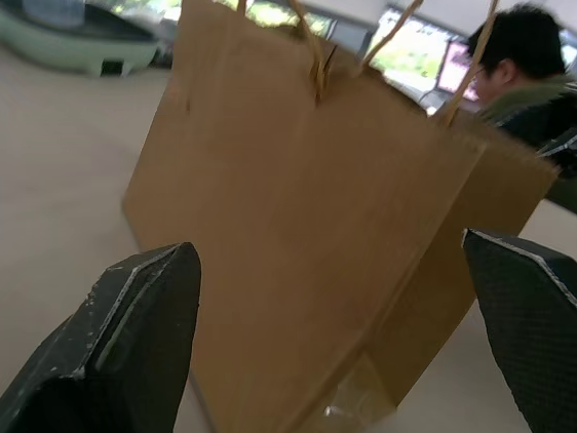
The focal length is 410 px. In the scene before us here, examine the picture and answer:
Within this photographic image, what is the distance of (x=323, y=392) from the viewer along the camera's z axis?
145 millimetres

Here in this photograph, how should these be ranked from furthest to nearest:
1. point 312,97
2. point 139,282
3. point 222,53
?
point 222,53 → point 312,97 → point 139,282

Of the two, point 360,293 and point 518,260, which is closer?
point 518,260

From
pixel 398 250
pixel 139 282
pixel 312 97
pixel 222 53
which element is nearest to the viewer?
pixel 139 282

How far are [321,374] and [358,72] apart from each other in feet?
0.372

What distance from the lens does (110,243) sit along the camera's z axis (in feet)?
0.835

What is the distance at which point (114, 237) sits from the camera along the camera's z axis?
0.261 metres

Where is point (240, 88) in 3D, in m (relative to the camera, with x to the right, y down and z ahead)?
(-0.023, -0.062, 0.198)

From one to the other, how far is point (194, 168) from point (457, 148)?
0.144m

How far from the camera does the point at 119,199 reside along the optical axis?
0.971ft

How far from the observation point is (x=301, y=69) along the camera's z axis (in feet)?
0.565

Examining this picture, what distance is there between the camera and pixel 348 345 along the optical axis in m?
0.137

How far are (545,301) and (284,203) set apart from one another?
0.360 feet

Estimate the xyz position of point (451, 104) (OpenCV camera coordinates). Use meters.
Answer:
(0.055, -0.038, 0.137)

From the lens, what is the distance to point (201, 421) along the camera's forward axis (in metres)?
0.176

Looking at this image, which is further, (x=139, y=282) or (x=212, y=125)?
(x=212, y=125)

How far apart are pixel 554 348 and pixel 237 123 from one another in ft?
0.532

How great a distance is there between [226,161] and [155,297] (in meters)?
0.138

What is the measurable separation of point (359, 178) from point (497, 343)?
77mm

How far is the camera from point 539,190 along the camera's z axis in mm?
144

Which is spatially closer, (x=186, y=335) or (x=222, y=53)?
(x=186, y=335)

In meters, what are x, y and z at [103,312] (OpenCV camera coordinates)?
(-0.029, 0.015, 0.062)

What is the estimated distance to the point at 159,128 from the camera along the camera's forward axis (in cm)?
26.1
